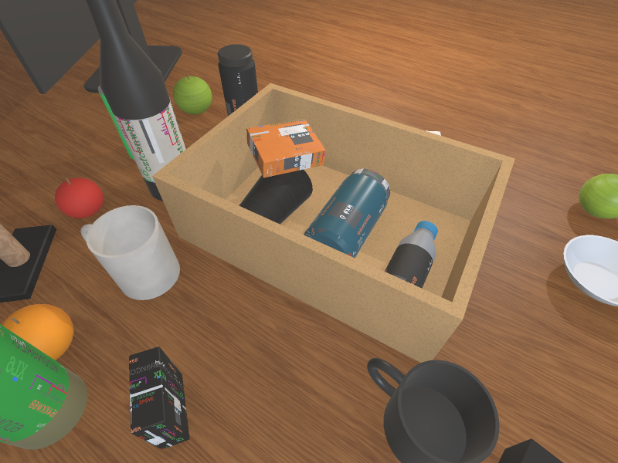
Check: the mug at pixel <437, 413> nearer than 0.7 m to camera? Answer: Yes
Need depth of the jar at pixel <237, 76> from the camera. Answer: 0.590 m
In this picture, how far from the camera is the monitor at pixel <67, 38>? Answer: 0.617 m
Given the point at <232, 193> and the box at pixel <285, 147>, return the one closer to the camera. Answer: The box at pixel <285, 147>
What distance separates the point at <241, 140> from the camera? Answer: 0.553 m
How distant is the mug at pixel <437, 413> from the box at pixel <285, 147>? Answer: 0.367 m
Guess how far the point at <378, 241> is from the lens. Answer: 0.524 m
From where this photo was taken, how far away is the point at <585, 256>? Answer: 0.503 m
